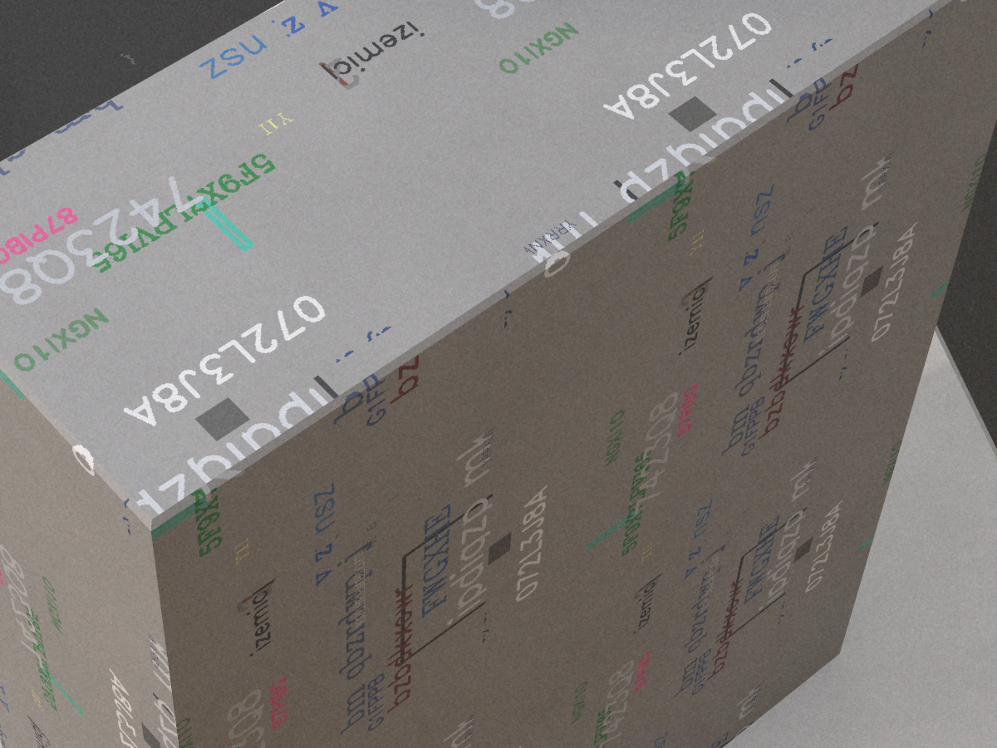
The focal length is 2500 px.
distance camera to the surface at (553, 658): 15.9 inches
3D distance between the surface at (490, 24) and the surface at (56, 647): 4.2 inches
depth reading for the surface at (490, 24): 13.3 inches
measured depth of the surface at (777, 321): 14.8 inches
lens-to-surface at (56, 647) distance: 13.9 inches
